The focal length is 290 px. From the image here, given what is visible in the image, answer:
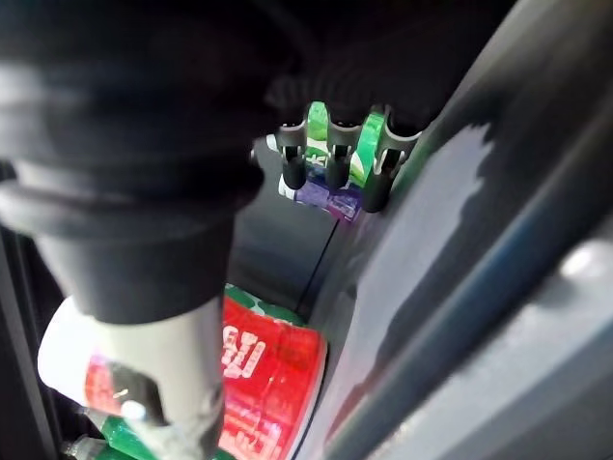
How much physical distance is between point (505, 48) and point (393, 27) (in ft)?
0.23

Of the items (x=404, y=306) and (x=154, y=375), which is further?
(x=404, y=306)

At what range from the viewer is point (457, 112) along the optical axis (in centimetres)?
12.7

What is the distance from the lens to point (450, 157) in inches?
4.05

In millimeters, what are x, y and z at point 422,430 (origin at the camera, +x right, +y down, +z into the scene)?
(28, 49, 70)

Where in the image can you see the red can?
(272, 369)

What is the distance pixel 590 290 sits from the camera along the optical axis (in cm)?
4.3

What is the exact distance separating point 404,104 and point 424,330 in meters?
0.06

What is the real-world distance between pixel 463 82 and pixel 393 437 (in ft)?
0.47

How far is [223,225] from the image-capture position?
0.06 metres

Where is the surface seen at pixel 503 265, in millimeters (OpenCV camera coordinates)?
(41, 7, 62)

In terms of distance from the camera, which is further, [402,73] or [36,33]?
[402,73]

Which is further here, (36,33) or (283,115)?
(283,115)

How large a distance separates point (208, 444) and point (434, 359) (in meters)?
0.08

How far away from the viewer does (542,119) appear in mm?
68

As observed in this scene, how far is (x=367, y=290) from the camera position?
0.15 m

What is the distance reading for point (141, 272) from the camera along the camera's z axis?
0.194ft

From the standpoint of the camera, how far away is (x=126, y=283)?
0.197 ft
